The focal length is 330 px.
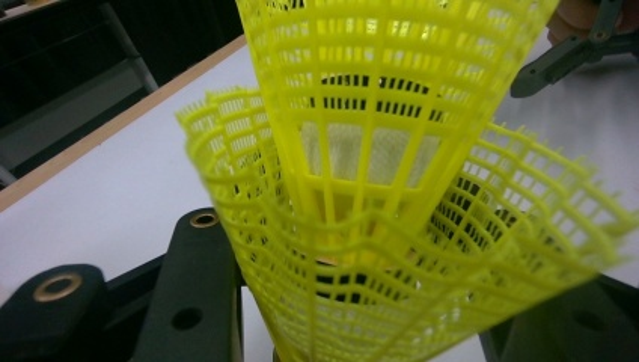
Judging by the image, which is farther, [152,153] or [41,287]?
[152,153]

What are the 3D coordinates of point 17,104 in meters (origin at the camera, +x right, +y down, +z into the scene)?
(-1.292, -0.327, 1.388)

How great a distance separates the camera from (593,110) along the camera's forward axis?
0.823 ft

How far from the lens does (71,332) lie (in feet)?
0.169

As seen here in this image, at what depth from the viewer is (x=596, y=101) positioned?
0.258 metres

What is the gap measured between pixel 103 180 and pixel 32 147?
1.504 metres

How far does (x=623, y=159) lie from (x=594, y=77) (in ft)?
0.373

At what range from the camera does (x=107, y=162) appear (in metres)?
0.349

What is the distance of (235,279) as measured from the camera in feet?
0.223

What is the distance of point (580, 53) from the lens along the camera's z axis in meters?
0.197

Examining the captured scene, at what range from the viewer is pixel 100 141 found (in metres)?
0.434

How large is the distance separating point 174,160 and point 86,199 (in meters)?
0.085

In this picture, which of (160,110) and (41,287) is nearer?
(41,287)

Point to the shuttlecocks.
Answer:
(377, 174)

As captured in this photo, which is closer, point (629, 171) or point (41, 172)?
point (629, 171)

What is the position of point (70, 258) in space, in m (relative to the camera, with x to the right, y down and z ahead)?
(-0.191, 0.059, 0.248)

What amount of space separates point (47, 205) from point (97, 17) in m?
1.640

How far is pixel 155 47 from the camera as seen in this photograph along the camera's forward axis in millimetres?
1776
